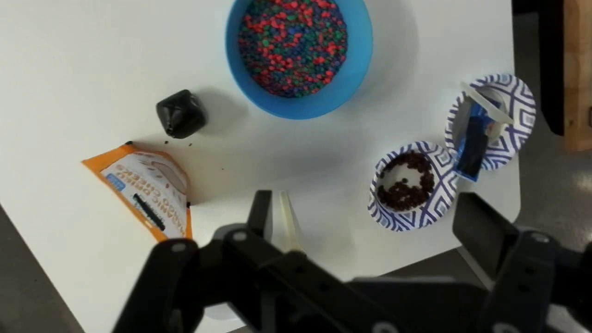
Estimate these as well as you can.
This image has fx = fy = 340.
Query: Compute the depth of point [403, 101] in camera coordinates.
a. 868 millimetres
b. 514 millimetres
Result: b
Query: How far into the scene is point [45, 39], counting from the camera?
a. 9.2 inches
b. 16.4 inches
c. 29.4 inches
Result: b
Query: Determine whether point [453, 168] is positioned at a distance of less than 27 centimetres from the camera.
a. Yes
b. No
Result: b
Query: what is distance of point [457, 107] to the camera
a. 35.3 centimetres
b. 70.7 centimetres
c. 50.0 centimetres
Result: c
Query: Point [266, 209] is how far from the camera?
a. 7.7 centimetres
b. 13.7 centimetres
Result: b
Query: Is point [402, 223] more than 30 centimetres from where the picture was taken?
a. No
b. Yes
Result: b
